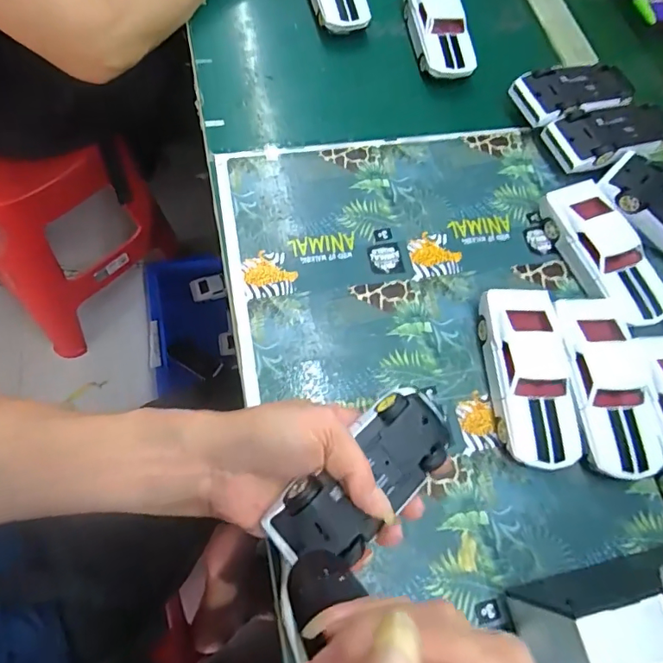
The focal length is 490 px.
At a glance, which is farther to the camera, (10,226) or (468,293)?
(10,226)

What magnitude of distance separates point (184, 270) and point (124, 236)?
8.47 inches

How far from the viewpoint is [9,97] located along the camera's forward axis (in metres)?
0.55

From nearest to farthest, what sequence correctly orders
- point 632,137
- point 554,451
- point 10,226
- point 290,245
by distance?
1. point 554,451
2. point 290,245
3. point 632,137
4. point 10,226

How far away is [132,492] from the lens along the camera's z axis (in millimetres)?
292

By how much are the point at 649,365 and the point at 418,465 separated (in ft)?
0.67

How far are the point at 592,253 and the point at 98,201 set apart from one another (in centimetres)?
76.0

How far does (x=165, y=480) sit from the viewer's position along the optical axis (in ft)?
0.95

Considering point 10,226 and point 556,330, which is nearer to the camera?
point 556,330

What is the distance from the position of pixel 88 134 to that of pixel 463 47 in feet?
1.72

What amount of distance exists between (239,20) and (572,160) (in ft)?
1.19

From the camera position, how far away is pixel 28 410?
31.2 centimetres

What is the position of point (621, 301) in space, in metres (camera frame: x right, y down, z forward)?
(0.230, -0.027, 0.418)

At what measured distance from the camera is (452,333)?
1.347 ft

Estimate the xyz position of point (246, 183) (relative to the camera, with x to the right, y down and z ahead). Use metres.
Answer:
(-0.077, -0.134, 0.424)

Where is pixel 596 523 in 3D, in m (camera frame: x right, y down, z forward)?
(0.183, 0.131, 0.382)

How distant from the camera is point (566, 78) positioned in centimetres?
47.1

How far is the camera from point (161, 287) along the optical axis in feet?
3.64

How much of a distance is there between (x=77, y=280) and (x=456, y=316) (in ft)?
2.48

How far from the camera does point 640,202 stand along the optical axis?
17.11 inches

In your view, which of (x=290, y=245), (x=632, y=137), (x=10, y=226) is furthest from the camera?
(x=10, y=226)

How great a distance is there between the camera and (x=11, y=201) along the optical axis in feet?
2.16

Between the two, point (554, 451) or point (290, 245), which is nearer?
point (554, 451)
